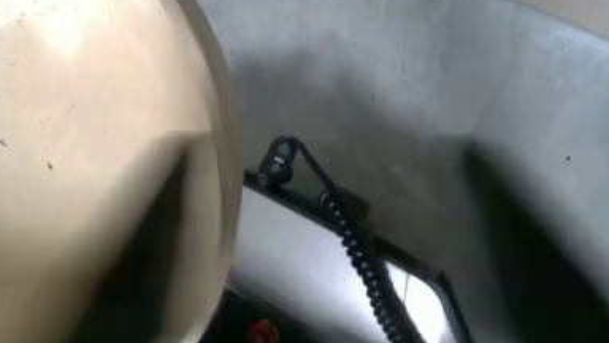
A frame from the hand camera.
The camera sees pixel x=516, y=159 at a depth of 0.631 m.
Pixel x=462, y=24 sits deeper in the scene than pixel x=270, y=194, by 0.163 m.
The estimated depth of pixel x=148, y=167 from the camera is 0.135 m.
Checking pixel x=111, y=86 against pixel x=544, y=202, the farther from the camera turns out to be pixel x=544, y=202.
